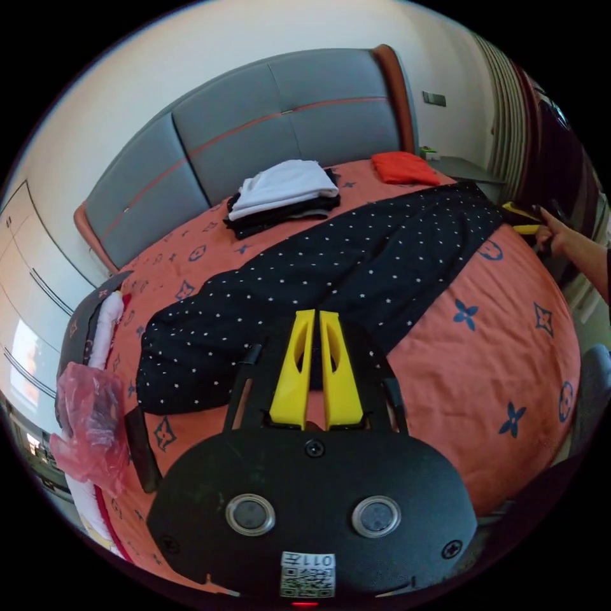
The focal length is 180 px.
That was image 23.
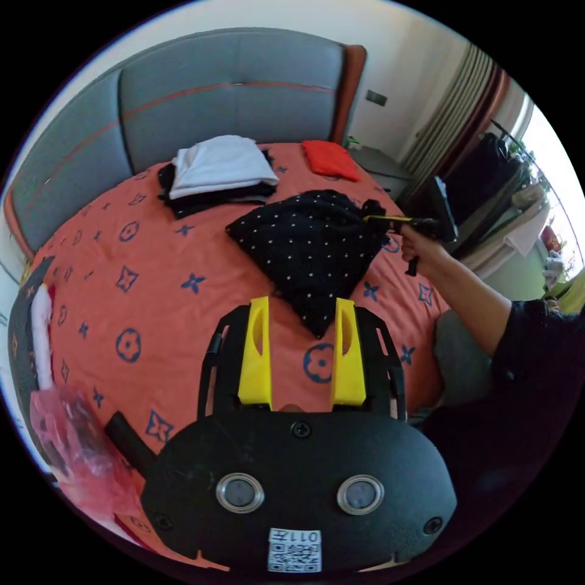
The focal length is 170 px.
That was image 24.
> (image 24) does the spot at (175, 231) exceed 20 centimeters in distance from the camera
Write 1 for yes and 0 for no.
1
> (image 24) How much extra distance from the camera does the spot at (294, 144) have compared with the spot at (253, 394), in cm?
48.1
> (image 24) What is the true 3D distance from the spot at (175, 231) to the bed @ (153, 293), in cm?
15.5
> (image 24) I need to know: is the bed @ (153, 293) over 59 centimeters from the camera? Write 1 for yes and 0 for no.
0
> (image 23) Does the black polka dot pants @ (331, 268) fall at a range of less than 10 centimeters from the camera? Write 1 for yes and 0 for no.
0
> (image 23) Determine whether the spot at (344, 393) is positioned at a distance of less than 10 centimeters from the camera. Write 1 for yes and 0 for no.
1
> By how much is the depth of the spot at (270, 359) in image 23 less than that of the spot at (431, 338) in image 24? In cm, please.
24.2
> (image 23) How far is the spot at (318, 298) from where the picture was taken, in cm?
24.7
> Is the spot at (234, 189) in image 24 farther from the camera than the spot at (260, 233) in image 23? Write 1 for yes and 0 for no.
0
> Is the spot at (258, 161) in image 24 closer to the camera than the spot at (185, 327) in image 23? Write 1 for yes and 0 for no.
0
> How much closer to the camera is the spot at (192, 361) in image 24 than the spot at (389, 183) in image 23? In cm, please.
16.7
